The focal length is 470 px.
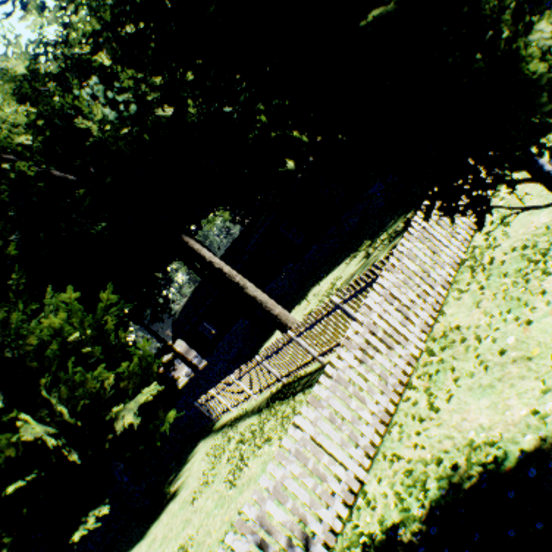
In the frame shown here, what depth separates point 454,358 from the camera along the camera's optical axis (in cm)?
729

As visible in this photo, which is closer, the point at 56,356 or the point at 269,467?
the point at 269,467

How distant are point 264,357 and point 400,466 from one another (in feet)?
28.6

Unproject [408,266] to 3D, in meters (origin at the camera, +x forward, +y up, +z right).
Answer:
(9.10, 0.20, 2.47)

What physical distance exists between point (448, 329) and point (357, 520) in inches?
134

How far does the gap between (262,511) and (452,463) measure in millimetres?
2427

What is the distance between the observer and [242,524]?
6.03m

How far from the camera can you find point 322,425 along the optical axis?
7023 mm

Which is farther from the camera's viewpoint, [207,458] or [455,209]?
[207,458]

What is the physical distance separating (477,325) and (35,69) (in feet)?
77.4

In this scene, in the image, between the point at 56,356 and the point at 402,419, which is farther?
the point at 56,356

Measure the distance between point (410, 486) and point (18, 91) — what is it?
22794mm

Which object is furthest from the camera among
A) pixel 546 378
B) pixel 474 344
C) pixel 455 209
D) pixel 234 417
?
pixel 234 417

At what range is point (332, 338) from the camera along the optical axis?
12430 millimetres

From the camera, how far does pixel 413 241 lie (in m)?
9.44

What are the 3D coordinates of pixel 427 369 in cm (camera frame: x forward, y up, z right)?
(776, -145, 237)

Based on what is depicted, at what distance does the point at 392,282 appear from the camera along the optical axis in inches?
345

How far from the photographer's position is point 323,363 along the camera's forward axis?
13.3 metres

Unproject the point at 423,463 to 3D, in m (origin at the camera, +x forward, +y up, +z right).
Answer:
(6.05, -2.25, 1.77)

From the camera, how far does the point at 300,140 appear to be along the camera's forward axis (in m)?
3.66

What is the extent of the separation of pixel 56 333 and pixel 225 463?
832 centimetres

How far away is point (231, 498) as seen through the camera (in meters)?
11.7

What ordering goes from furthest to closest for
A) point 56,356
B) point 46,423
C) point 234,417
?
point 234,417, point 56,356, point 46,423
